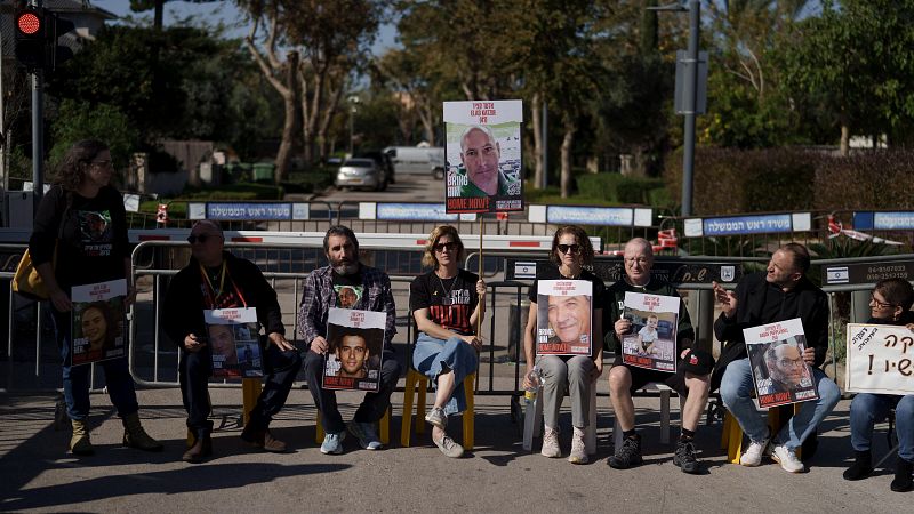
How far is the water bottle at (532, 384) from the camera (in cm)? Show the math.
Edges: (537, 365), (526, 402)
Physical span: about 24.7 cm
Span in the image = sqrt((537 - 526)^2 + (402 - 365)^2) = 39 px
Focal length: about 1140 px
Distance from the camera = focal length * physical span / span in the image = 1140 * 24.7 / 39 = 722.0 cm
